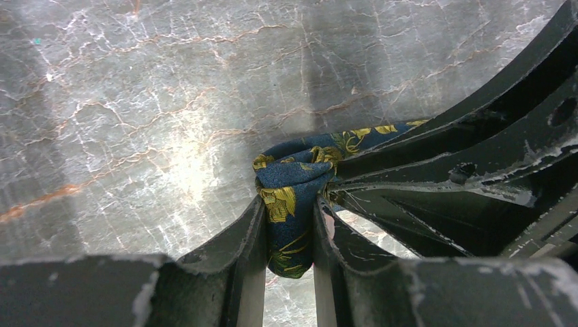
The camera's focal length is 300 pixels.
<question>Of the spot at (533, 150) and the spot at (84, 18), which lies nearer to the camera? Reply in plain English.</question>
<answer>The spot at (533, 150) is closest.</answer>
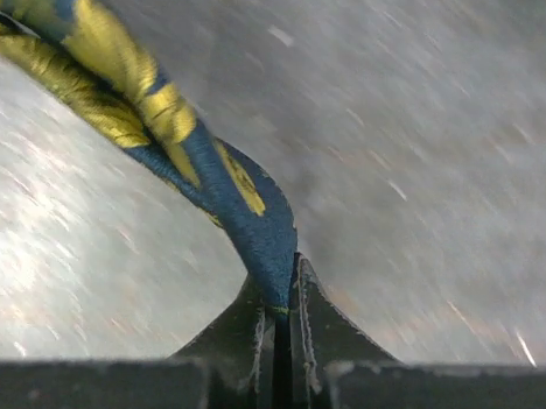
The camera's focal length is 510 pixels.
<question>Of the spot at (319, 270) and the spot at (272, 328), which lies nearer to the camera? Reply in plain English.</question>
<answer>The spot at (272, 328) is closest.</answer>
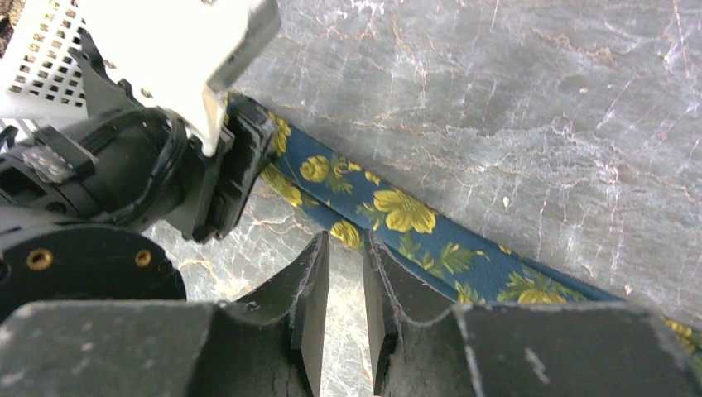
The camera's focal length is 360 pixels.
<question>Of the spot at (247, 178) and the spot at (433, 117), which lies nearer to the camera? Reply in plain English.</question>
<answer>The spot at (247, 178) is closest.</answer>
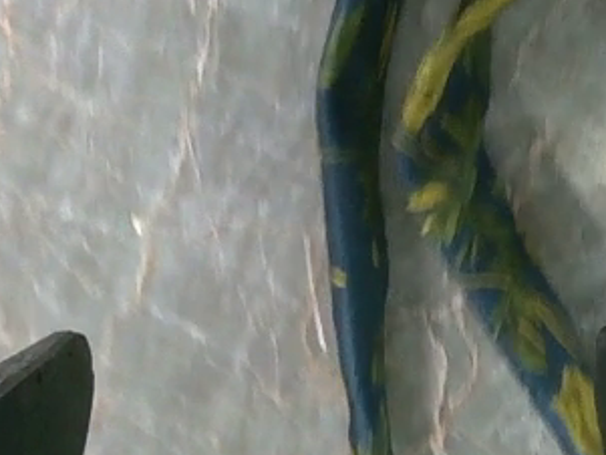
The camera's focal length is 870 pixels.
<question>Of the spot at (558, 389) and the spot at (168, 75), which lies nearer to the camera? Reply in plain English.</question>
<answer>The spot at (558, 389) is closest.</answer>
